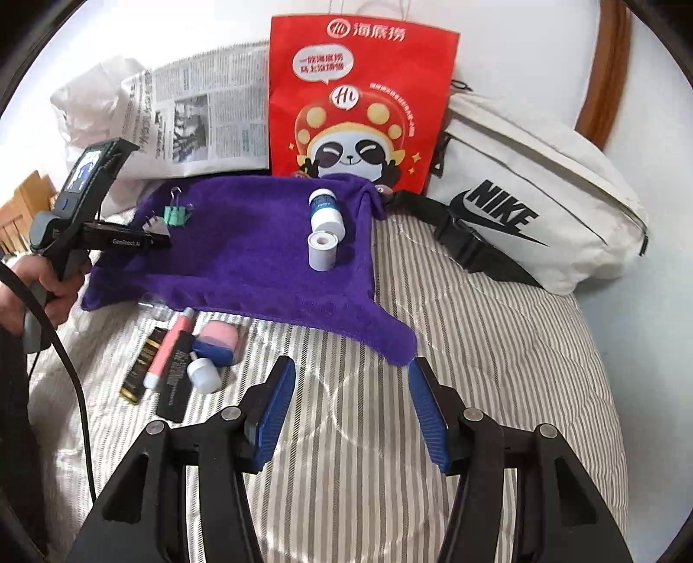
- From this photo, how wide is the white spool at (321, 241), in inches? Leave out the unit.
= 1.1
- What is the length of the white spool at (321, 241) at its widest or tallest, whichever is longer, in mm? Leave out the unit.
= 41
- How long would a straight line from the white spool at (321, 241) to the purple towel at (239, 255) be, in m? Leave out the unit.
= 0.097
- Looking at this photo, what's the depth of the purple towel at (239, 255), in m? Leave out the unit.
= 0.280
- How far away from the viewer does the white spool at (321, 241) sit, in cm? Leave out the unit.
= 26.6
